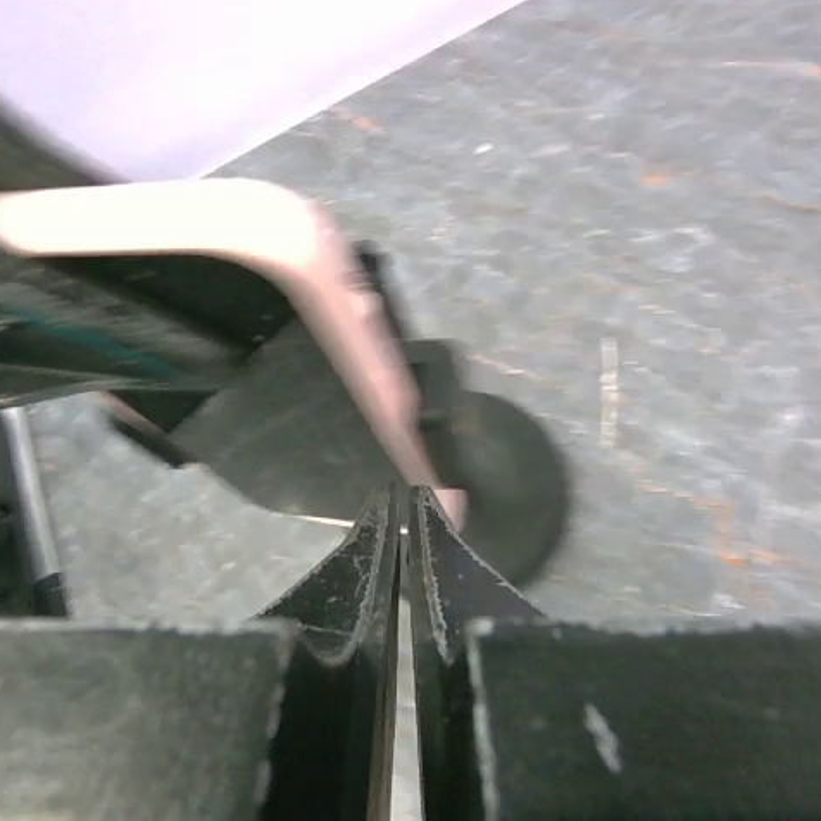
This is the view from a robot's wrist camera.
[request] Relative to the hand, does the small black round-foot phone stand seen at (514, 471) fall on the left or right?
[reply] Right.
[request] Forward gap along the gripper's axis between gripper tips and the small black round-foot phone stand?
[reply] 4.7 inches.
